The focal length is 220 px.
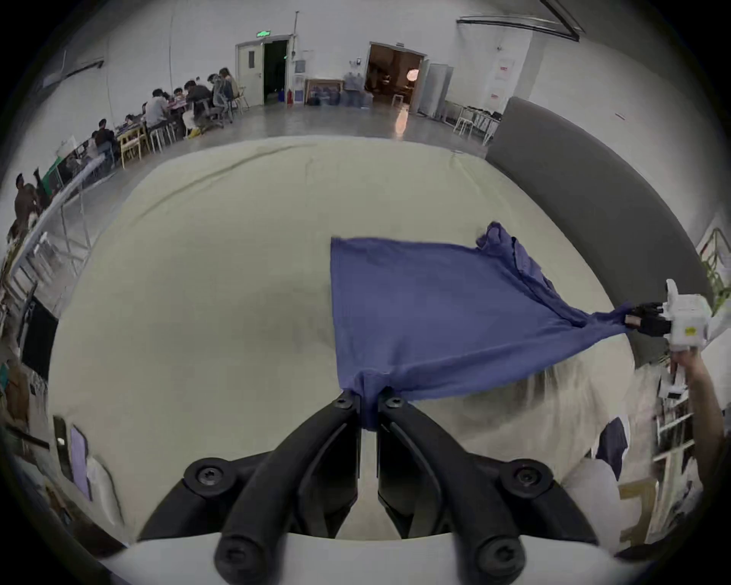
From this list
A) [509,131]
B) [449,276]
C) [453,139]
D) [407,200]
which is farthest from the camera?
[453,139]

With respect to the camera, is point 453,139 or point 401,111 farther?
point 401,111

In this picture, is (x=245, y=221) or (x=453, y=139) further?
(x=453, y=139)

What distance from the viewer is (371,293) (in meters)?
0.361

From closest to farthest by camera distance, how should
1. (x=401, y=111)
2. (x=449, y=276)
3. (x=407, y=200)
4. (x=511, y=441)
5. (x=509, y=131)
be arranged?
(x=511, y=441)
(x=449, y=276)
(x=407, y=200)
(x=509, y=131)
(x=401, y=111)

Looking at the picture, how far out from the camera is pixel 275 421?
0.239m

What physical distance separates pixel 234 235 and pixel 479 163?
1.311 metres

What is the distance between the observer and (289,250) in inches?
16.05

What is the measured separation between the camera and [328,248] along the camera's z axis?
0.425 meters

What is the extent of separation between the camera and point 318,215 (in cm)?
48.4

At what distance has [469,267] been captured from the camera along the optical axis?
43.7 centimetres

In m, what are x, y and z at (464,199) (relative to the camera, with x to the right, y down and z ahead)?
(0.340, -0.323, 0.656)

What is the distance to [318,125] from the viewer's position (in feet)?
8.969

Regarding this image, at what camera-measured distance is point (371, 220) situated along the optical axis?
1.632 ft

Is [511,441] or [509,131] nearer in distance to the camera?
[511,441]

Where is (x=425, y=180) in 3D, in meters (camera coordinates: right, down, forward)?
(0.215, -0.405, 0.693)

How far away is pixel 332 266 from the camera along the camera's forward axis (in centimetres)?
39.6

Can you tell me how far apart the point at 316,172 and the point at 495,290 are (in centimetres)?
61.3

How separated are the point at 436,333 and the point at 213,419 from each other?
36.3cm

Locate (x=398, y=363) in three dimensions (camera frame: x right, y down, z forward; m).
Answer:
(0.047, 0.102, 0.300)

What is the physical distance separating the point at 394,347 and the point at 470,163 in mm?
1163

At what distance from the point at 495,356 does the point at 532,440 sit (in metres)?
0.183

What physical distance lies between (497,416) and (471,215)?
0.562 metres
